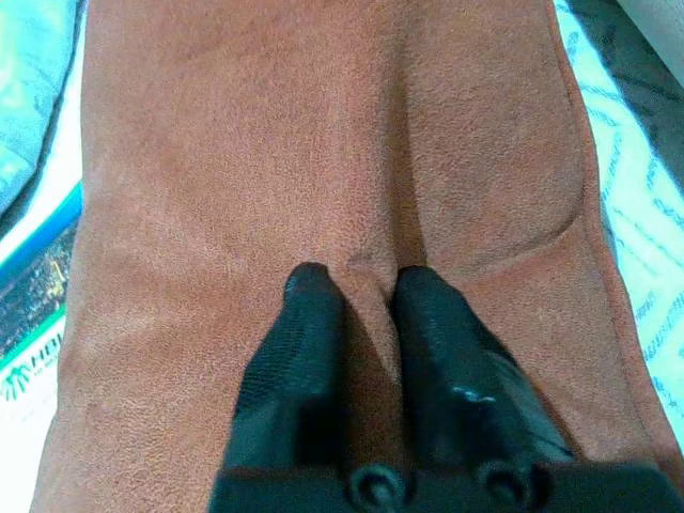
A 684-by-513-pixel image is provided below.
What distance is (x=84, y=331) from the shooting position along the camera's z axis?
0.138 m

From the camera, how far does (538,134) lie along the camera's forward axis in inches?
4.31

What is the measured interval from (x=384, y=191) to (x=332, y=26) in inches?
1.86

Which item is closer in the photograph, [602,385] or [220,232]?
[602,385]

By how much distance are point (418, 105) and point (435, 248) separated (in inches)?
1.34

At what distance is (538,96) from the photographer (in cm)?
11.2

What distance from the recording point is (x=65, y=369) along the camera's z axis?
0.464 feet

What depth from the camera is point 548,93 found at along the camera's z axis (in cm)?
11.3

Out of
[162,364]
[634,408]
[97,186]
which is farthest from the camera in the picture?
[97,186]

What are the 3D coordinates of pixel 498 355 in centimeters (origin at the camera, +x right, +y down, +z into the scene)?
(2.4, 1.6, 6.8)

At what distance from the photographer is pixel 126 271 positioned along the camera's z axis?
0.136m

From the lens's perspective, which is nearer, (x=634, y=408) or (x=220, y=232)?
(x=634, y=408)

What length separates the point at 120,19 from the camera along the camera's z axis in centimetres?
15.9

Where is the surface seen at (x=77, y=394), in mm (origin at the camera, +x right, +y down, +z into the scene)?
(-80, 43, 131)

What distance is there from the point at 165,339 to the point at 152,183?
0.168 ft

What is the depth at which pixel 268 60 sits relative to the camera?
119 mm

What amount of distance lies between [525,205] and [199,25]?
11.2 centimetres

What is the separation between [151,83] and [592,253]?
144 mm

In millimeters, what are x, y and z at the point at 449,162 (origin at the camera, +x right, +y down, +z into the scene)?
(26, -22, 104)

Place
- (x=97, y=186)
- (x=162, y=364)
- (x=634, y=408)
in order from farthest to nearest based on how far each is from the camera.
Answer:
(x=97, y=186), (x=162, y=364), (x=634, y=408)

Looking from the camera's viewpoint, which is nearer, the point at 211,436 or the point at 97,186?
the point at 211,436

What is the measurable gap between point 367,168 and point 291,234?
27 millimetres

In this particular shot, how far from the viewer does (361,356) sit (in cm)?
8.1
